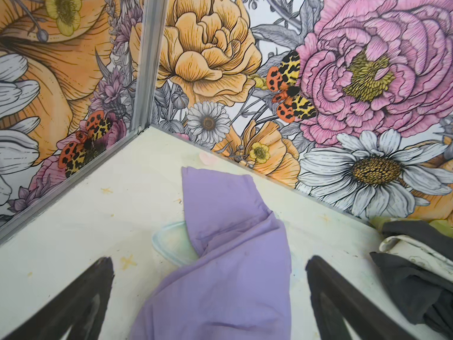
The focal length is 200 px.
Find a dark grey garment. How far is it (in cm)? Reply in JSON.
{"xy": [430, 300], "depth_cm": 34.9}
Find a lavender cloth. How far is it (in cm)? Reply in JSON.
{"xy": [224, 298], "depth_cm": 24.6}
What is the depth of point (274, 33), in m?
0.44
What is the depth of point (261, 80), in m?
0.49
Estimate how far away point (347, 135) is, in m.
0.49
